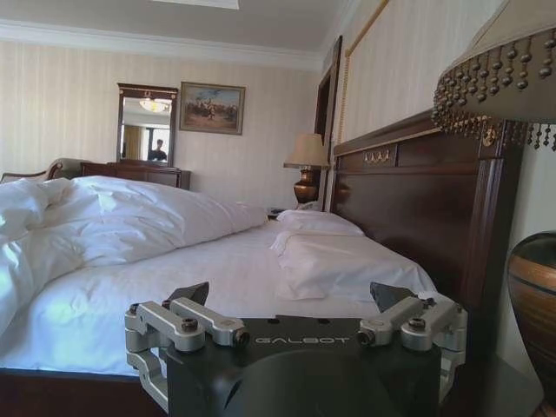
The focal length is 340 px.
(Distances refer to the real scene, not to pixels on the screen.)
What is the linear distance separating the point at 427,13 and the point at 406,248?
0.96 metres

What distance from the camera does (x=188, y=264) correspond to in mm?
1191

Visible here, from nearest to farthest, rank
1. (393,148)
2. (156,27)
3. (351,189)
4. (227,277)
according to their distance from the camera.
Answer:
1. (227,277)
2. (393,148)
3. (351,189)
4. (156,27)

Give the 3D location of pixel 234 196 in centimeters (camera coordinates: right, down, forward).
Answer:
(-49.7, -17.7, 436.3)

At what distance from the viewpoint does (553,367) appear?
13.80 inches

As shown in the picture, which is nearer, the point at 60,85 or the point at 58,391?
the point at 58,391

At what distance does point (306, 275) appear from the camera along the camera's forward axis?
0.93 meters

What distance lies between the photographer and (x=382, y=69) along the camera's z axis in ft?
6.15

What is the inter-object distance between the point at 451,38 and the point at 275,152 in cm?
322.9

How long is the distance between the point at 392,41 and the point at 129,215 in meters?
1.54

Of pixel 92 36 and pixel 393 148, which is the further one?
pixel 92 36

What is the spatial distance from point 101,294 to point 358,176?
156.0cm

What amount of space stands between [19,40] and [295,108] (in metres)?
3.46

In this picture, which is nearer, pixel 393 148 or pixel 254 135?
pixel 393 148

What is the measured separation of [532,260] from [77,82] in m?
4.96

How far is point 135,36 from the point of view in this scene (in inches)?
162.18

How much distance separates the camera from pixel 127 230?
1167 millimetres

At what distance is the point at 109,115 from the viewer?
4.24 metres

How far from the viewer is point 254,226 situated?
204.3 centimetres

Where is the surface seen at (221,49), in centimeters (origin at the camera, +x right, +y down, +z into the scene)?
(-64.1, -198.9, 419.1)

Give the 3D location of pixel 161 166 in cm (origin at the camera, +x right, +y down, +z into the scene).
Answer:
(-139.9, -55.4, 425.7)

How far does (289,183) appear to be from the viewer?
4.37 m

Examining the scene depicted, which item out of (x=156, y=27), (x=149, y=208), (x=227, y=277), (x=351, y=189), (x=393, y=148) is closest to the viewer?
(x=227, y=277)
